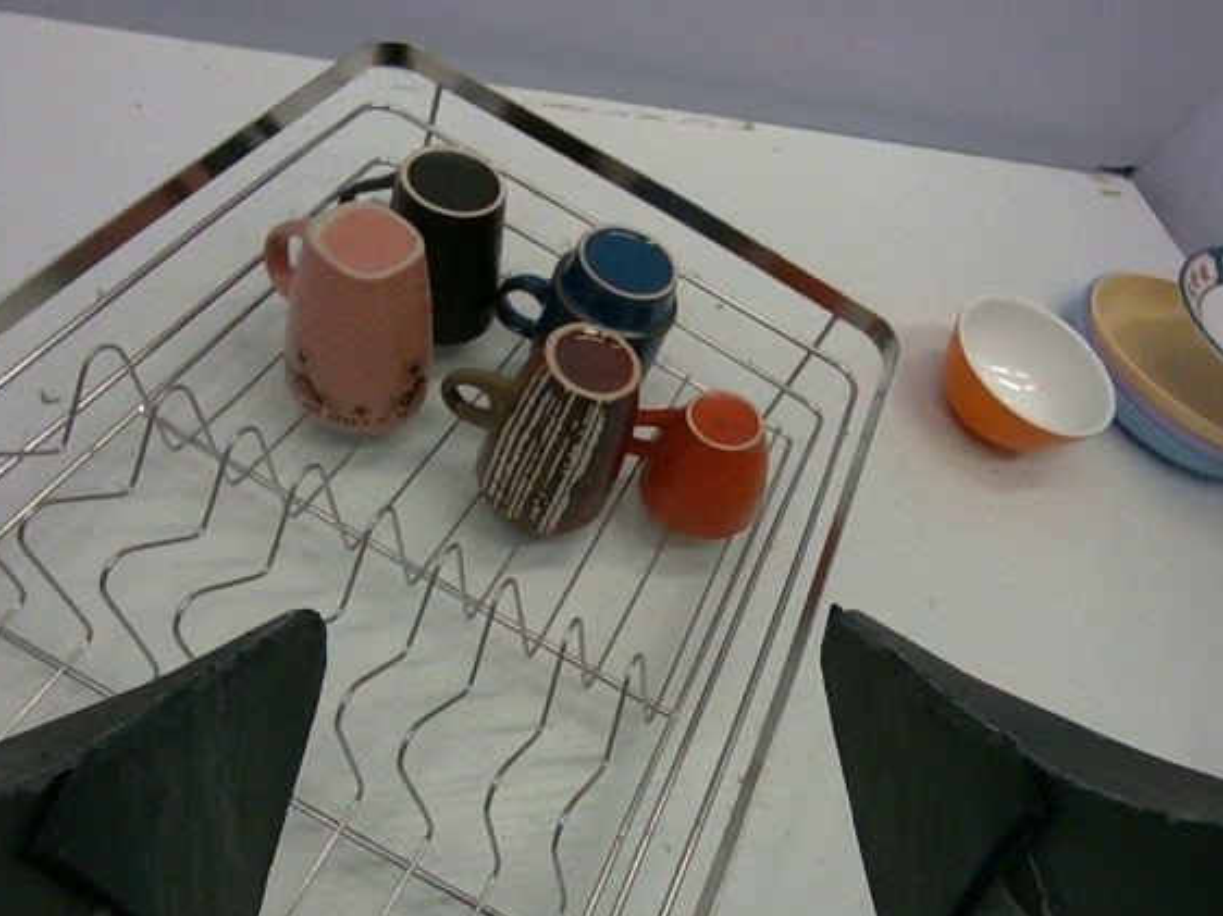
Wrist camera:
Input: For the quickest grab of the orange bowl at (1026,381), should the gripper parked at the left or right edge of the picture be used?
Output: Right.
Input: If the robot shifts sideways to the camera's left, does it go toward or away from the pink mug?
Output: Toward.
